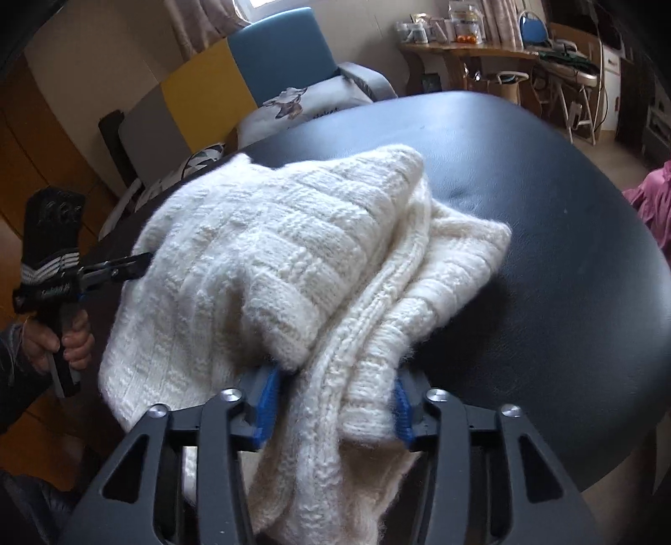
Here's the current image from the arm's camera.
I'd like the distance from the camera to the point at (x=309, y=291). Answer in a sentence.
Answer: Looking through the camera, the point at (x=309, y=291) is about 10.2 centimetres away.
distance from camera to the point at (x=371, y=273)? Answer in a sentence.
Answer: In this image, the depth of the point at (x=371, y=273) is roughly 11.4 centimetres.
How much is the distance from the point at (x=417, y=274) to the point at (x=225, y=258)? Answer in a sentence.
Answer: Going straight from the point at (x=417, y=274) to the point at (x=225, y=258) covers 9.1 centimetres.
farther from camera: the point at (x=417, y=274) or the point at (x=248, y=105)? Answer in a sentence.
Answer: Given the point at (x=417, y=274) and the point at (x=248, y=105), the farther one from the lens is the point at (x=248, y=105).
I want to know how far the point at (x=297, y=333) is from the camera. Answer in a sentence.
Answer: Along the camera's viewing axis, the point at (x=297, y=333) is 9.6 centimetres out.
So how far away from us is the point at (x=225, y=258) in this picture? Answer in a sentence.
Answer: The camera is separated from the point at (x=225, y=258) by 11.7 centimetres.
